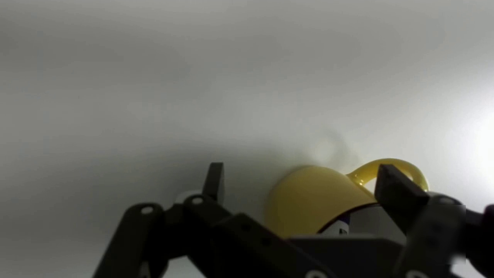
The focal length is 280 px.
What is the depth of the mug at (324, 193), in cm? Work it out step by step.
True span ~ 12.1 cm
Endpoints: (264, 217), (408, 162)
Span in pixels = sqrt((408 - 264)**2 + (217 - 162)**2) = 154 px
Distance = focal length * true span / span in pixels = 280 * 12.1 / 154 = 22.0 cm
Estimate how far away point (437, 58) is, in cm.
25.2
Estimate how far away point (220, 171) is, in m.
0.14
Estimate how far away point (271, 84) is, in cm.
22.3
